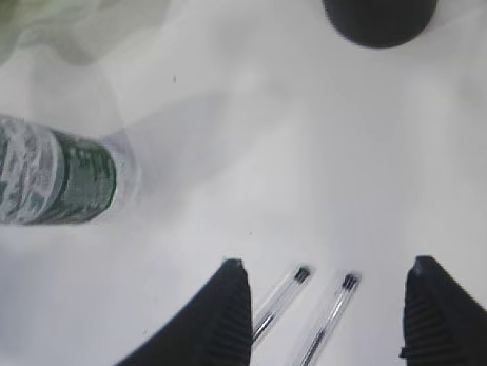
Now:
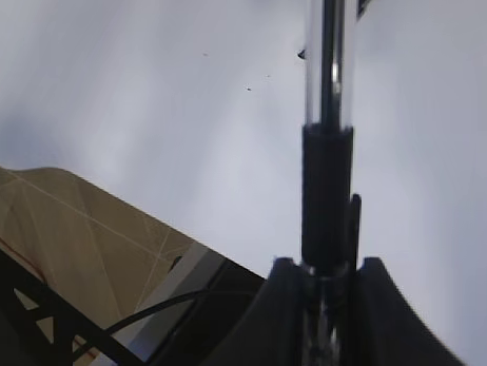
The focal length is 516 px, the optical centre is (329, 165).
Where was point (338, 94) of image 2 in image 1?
moved
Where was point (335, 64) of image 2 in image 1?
moved
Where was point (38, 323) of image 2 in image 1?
out of view
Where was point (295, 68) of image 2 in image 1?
out of view
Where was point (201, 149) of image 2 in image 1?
out of view
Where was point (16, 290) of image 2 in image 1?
out of view
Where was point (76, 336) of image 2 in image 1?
out of view
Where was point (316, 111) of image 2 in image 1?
moved
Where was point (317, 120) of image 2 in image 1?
moved
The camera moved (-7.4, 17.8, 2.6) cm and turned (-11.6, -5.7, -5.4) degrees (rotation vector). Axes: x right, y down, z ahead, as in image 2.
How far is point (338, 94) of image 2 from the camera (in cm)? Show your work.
Match in image 1: it moved, so can't triangulate
Depth by eye ≈ 9.6 cm
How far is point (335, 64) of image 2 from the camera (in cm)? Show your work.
Match in image 1: it moved, so can't triangulate
Depth by eye ≈ 9.3 cm
